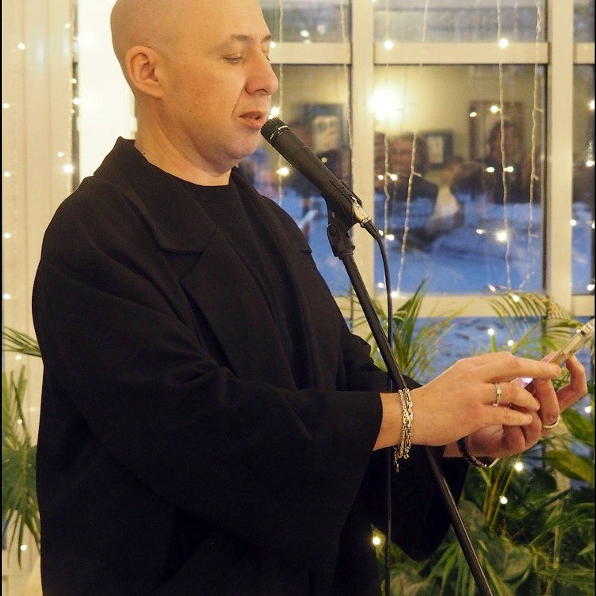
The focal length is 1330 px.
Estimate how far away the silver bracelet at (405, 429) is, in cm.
150.0
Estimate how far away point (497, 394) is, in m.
1.457
